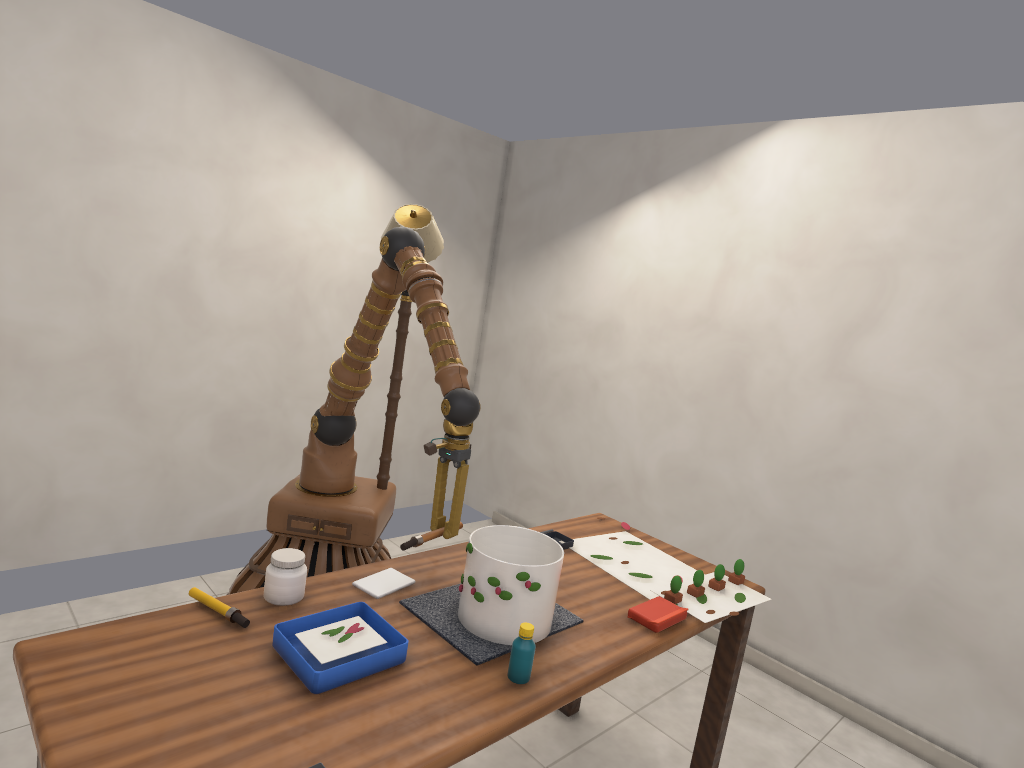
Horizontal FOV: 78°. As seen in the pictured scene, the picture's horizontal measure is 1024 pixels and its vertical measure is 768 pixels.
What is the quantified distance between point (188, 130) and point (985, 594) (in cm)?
367.4

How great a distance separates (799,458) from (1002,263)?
40.38 inches

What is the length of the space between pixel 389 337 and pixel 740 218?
6.596 ft

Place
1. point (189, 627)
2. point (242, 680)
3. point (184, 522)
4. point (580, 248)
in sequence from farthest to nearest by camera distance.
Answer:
point (580, 248) → point (184, 522) → point (189, 627) → point (242, 680)

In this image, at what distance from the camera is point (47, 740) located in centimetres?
92.5

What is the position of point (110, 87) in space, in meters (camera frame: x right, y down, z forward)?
(-1.622, -1.198, 2.556)

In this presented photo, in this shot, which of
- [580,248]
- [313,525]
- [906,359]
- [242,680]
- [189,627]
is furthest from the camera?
[580,248]

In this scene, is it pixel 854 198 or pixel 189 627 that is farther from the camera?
pixel 854 198

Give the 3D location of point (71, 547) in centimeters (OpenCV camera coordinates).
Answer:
(-196.0, 72.8, 281.5)

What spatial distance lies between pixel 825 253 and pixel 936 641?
1569 mm

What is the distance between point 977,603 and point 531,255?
274.2 centimetres

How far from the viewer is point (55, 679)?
104.9 cm

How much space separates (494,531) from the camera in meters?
1.515

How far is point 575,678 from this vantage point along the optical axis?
1.278 metres

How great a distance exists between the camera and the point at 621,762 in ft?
6.927

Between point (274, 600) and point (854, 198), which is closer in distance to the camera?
point (274, 600)

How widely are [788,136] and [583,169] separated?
1160mm

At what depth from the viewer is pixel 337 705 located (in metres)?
1.092

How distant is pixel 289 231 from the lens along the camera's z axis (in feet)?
10.441

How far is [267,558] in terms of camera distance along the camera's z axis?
2096 mm

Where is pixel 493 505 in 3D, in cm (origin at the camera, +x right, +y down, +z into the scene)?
(-12.0, 79.1, 411.9)

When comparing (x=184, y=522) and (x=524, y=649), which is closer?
(x=524, y=649)

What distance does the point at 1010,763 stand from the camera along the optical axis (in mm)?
2218
